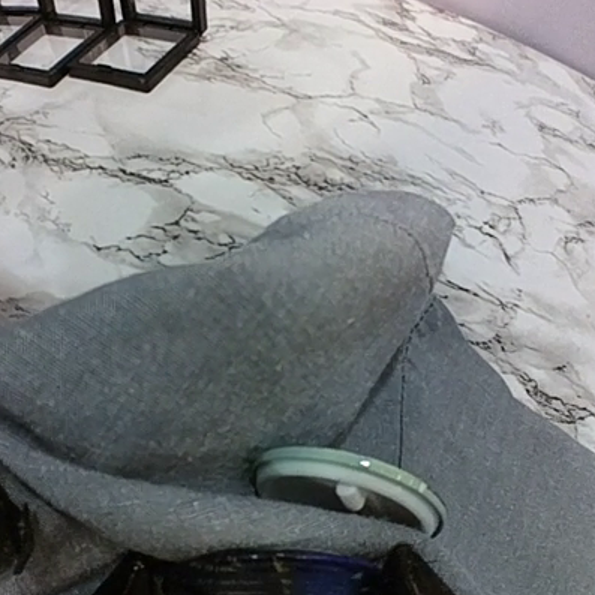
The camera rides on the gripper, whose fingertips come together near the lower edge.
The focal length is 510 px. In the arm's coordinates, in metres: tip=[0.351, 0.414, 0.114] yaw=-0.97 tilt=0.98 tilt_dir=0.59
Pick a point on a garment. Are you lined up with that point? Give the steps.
Garment: pixel (122, 408)
Spot straight below the gripper: (269, 572)
Gap right in the image ≈ -0.021 m
Gap up in the image ≈ 0.021 m
Image right, in the arm's axes = (cos(yaw), sin(yaw)) = (cos(-0.97), sin(-0.97)) = (0.565, -0.825)
Image up, in the arm's axes = (-sin(yaw), cos(yaw)) = (0.825, 0.565)
Move = gap right * image right + gap up * image up = -0.021 * (0.565, -0.825) + 0.021 * (0.825, 0.565) = (0.005, 0.029) m
New position = tip + move = (0.351, 0.414) + (0.005, 0.029) = (0.356, 0.443) m
Length of the move = sqrt(0.005^2 + 0.029^2) = 0.029 m
Lined up (within 0.02 m)? 0.029 >= 0.02, so no
